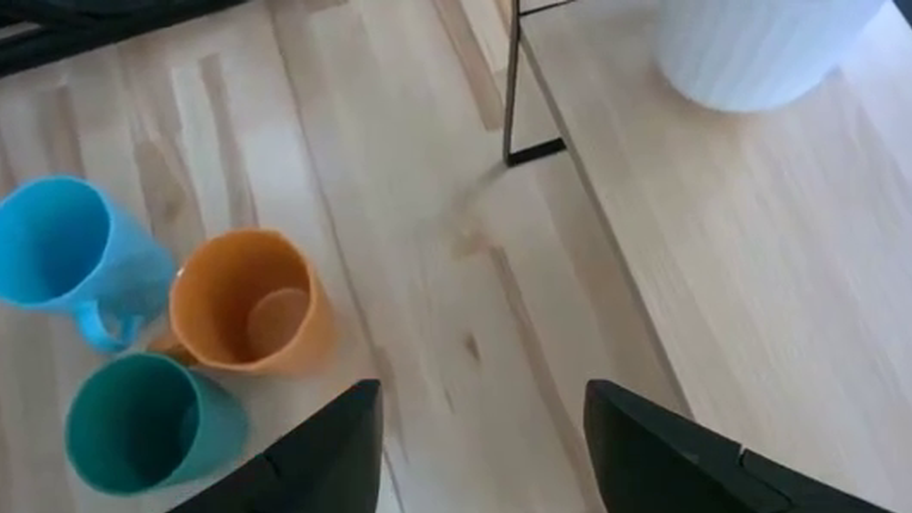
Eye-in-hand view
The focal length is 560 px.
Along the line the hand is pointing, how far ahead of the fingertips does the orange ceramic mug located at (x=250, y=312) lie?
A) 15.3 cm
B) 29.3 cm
B) 29.3 cm
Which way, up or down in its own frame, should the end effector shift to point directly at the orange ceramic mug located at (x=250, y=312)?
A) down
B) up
A) down
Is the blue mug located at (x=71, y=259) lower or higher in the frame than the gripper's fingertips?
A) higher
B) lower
A) higher
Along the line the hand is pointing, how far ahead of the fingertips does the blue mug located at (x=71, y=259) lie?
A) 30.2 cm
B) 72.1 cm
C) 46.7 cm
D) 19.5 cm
A) 30.2 cm
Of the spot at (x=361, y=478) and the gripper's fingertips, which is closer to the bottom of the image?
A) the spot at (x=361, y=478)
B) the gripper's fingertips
A) the spot at (x=361, y=478)
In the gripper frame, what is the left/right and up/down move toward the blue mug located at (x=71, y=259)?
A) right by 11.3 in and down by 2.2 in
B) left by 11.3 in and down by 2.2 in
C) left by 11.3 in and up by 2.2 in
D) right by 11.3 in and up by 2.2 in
B) left by 11.3 in and down by 2.2 in
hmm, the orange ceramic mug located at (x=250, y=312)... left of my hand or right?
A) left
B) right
A) left
